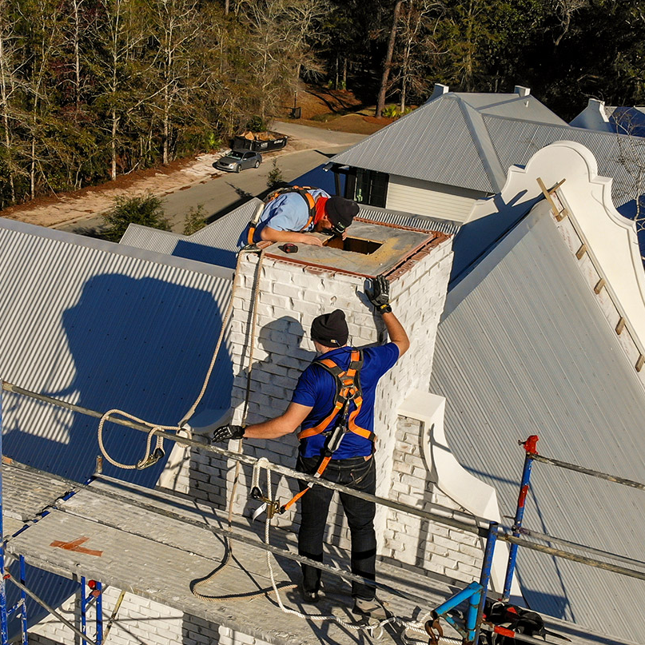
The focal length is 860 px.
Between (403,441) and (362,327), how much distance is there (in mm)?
1498

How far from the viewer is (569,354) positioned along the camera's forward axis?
1344 centimetres

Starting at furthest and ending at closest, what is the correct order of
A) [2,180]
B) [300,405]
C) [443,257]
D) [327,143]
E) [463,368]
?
[327,143] > [2,180] > [463,368] > [443,257] > [300,405]

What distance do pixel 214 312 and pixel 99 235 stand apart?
22504 millimetres

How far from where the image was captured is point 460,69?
2339 inches

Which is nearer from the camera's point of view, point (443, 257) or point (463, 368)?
point (443, 257)

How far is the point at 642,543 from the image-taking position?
37.1ft

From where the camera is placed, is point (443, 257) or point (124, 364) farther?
point (124, 364)

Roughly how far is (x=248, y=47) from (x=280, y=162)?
315 inches

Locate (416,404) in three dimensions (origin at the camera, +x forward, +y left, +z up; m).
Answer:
(7.70, -0.84, -0.74)

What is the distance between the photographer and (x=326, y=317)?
240 inches

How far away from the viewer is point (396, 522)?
775 cm

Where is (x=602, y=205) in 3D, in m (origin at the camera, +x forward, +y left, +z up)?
(15.32, -4.92, 2.05)

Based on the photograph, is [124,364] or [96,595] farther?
[124,364]

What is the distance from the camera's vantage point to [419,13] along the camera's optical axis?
58946 mm

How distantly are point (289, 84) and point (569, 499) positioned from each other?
46156mm

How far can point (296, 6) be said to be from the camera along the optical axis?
188 ft

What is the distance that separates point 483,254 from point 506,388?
13.7 feet

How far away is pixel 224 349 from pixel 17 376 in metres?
2.94

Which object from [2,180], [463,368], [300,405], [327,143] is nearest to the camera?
[300,405]

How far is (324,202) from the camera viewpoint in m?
7.61

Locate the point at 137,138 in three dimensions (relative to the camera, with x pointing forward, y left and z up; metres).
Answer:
(43.32, 9.26, 9.20)

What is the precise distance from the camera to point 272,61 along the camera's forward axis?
171 feet
